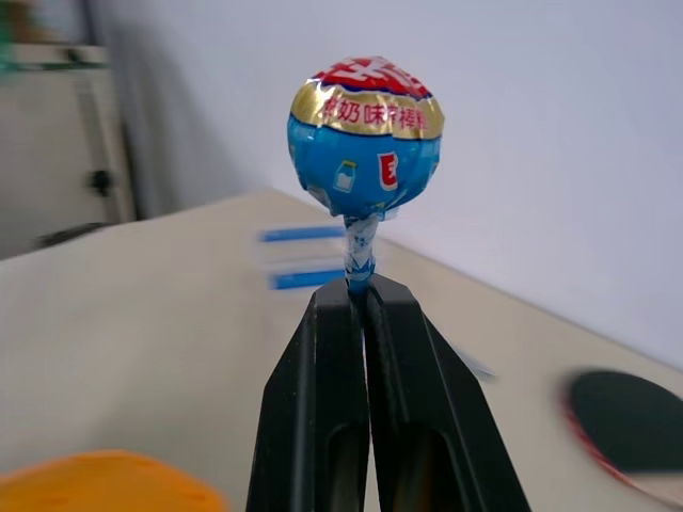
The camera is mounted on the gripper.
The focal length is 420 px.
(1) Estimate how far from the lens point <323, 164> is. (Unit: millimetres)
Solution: 81
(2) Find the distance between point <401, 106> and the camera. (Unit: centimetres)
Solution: 8.2
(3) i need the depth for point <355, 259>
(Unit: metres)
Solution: 0.088
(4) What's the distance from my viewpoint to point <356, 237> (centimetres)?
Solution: 8.6
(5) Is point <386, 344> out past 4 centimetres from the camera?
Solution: yes
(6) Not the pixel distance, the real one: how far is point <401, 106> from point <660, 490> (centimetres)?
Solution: 36.9
